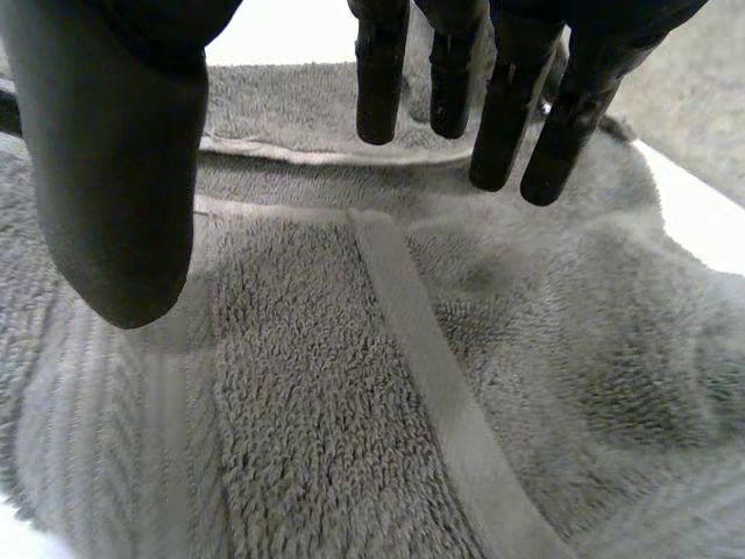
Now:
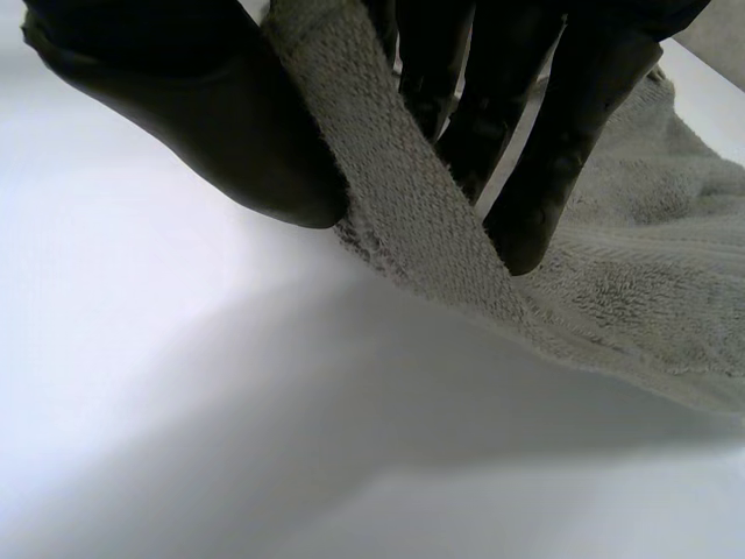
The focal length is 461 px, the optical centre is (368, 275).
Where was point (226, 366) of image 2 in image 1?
out of view
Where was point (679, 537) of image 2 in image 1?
out of view
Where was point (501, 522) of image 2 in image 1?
out of view
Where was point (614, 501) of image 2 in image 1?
out of view
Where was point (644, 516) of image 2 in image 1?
out of view
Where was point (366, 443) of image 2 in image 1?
out of view
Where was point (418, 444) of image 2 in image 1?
out of view
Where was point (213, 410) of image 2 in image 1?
out of view
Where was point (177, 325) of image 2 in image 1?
out of view
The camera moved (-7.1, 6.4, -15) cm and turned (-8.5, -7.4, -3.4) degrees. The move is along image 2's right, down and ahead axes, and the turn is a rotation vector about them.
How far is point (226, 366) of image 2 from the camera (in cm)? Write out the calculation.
In image 1: out of view, so can't triangulate
Depth by eye ~ 19.2 cm
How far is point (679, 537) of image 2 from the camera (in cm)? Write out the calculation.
In image 1: out of view, so can't triangulate
Depth by eye ~ 19.3 cm
